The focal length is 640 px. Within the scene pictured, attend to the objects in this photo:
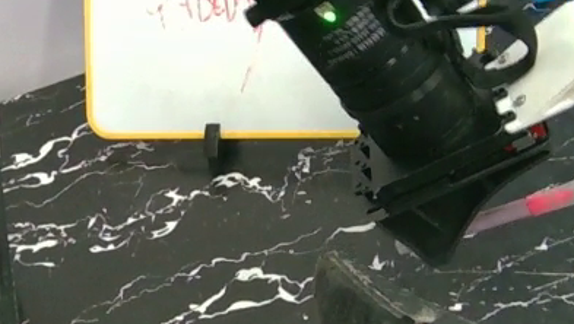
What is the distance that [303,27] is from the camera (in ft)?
0.993

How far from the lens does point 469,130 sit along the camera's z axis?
13.36 inches

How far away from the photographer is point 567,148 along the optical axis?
0.558m

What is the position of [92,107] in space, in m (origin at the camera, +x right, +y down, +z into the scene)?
(-0.186, -0.053, 0.590)

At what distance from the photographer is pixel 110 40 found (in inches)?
22.91

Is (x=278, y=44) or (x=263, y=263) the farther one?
(x=278, y=44)

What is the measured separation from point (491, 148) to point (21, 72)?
1.914ft

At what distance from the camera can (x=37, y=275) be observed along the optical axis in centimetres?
49.9

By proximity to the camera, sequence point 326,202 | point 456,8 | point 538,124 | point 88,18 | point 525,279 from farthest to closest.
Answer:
1. point 88,18
2. point 326,202
3. point 525,279
4. point 538,124
5. point 456,8

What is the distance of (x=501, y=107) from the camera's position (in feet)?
1.118

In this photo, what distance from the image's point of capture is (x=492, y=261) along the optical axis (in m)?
0.481

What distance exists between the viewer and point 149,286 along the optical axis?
484 millimetres

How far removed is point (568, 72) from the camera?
31.5 centimetres

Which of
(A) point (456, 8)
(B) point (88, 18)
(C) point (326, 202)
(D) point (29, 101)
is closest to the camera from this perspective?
(A) point (456, 8)

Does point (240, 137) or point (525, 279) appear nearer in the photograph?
point (525, 279)

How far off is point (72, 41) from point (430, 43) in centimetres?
52.8

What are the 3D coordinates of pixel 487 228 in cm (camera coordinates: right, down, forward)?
(14.5, 5.0, 50.3)

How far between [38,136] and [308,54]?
414 mm

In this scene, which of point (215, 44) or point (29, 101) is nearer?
point (215, 44)

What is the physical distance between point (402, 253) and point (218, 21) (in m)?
0.251

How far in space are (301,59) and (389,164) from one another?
213 millimetres

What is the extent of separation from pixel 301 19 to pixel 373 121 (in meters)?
0.070

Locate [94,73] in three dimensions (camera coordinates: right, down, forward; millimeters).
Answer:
(-184, -85, 588)
